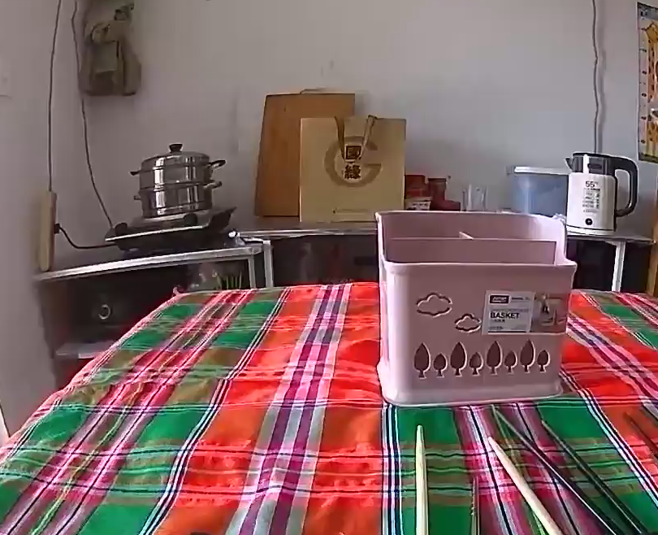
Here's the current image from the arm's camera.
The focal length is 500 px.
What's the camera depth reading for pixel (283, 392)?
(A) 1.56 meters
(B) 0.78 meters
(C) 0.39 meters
C
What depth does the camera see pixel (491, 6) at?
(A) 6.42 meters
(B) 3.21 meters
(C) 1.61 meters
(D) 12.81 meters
C
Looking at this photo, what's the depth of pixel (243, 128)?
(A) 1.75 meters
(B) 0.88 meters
A
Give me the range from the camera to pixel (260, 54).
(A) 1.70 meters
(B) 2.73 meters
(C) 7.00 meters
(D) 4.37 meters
A
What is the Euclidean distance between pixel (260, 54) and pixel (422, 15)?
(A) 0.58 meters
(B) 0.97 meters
A
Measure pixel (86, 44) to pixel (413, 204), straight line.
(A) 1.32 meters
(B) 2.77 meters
A
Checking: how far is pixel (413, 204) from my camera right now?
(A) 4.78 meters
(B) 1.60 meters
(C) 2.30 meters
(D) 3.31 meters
B
